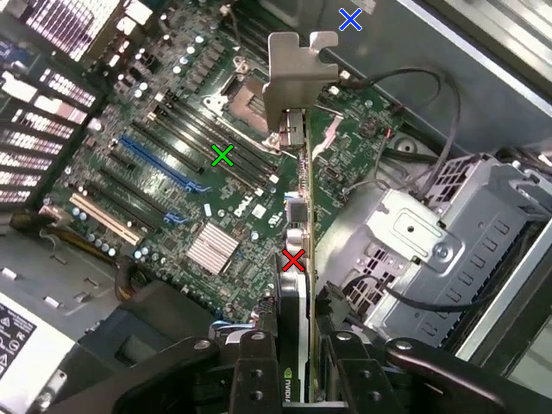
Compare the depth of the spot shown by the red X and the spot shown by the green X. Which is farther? The spot shown by the green X
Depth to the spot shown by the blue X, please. About 0.301 meters
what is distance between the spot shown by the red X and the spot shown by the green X About 0.241 meters
